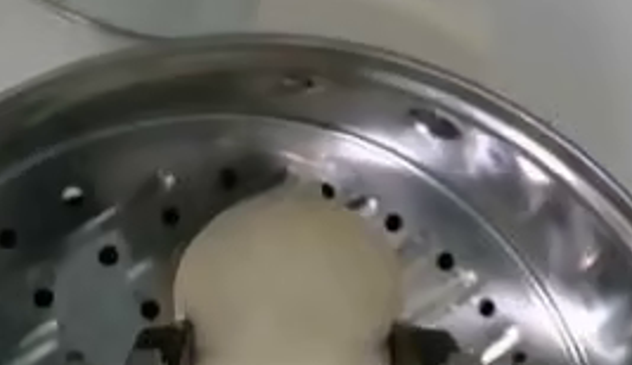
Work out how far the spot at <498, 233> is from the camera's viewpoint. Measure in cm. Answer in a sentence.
From the lens, the spot at <498, 233> is about 27.5cm away.
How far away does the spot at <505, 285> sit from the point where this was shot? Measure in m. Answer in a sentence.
From the lens, the spot at <505, 285> is about 0.278m away.
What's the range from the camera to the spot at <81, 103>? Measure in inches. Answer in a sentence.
The depth of the spot at <81, 103> is 9.6in.
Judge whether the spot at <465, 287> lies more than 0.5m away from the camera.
no
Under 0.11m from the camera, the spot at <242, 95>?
no
